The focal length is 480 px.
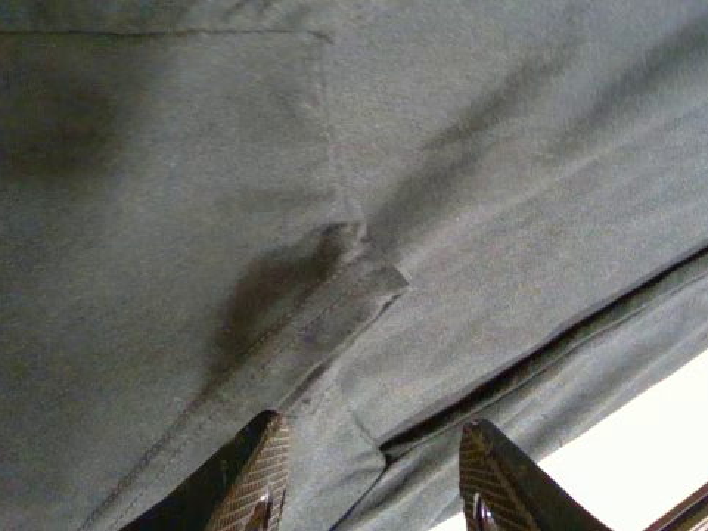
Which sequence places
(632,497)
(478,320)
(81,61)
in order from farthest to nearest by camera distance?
(632,497) > (478,320) > (81,61)

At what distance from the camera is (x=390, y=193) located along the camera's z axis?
15.8 centimetres

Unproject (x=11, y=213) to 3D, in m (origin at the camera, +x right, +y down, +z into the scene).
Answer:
(-0.083, -0.013, 0.120)

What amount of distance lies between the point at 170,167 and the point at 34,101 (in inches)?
1.25

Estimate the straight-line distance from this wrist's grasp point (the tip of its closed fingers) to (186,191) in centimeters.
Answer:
8.2

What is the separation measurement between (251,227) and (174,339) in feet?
0.140

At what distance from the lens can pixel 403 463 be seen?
0.720ft

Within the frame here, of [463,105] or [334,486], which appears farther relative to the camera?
[334,486]

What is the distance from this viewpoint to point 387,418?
8.04 inches

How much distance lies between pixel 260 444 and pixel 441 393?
148 mm

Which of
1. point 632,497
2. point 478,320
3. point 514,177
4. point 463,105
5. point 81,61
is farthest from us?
point 632,497

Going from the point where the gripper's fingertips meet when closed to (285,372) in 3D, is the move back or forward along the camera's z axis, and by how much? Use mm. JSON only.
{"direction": "forward", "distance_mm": 77}

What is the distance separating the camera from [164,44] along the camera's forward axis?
4.58 inches

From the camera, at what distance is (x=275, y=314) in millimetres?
161

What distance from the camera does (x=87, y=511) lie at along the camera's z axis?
166 mm

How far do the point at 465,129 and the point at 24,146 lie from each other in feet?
0.404

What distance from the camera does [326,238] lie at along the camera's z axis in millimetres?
156

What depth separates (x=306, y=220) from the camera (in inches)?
5.92

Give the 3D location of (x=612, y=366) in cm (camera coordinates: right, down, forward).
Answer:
(14.4, 5.6, 25.8)

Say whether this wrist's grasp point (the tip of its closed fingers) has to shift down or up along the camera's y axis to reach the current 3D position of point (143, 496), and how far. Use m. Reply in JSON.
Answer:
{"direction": "down", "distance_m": 0.048}

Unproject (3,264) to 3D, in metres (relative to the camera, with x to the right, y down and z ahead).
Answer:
(-0.088, 0.000, 0.124)

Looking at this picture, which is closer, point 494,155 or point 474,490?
point 474,490

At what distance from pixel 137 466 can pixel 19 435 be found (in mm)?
37

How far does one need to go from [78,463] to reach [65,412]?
0.022 meters

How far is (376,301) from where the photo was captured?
175mm

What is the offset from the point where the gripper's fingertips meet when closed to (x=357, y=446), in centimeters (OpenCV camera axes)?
(-0.2, 4.3, 10.9)
